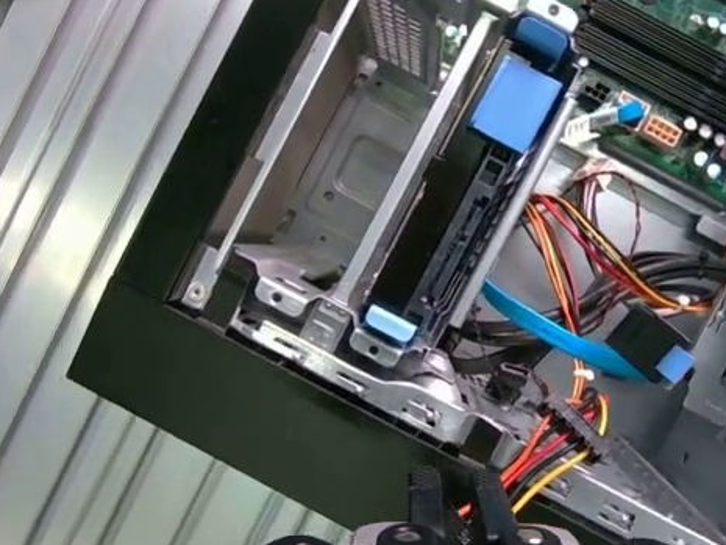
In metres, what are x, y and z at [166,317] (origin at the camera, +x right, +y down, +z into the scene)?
(-0.060, 0.014, 0.193)

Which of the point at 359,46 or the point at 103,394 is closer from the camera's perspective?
the point at 103,394

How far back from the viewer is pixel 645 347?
149 millimetres

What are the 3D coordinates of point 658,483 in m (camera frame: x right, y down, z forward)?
(0.125, 0.090, 0.254)

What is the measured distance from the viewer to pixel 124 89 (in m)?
0.370

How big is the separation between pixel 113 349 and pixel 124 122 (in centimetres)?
21.8

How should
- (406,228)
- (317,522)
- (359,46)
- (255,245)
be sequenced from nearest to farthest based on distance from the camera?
(406,228)
(255,245)
(359,46)
(317,522)

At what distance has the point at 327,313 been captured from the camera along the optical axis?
206 millimetres

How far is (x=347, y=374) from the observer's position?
0.635 ft

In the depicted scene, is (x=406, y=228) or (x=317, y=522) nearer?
(x=406, y=228)

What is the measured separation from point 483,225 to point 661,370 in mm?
79

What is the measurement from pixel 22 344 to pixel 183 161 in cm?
25.5

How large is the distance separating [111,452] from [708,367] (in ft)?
1.101

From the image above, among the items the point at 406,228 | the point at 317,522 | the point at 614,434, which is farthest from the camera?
the point at 317,522

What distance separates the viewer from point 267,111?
0.617 feet

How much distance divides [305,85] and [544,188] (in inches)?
7.66

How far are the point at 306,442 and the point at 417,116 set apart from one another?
217 millimetres

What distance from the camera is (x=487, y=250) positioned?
20.8 centimetres

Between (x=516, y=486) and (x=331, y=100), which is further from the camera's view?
(x=331, y=100)

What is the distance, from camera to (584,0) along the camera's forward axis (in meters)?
0.311

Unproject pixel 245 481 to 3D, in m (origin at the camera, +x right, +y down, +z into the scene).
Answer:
(-0.069, 0.124, 0.374)

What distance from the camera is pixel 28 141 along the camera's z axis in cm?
37.6

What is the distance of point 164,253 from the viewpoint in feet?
0.630
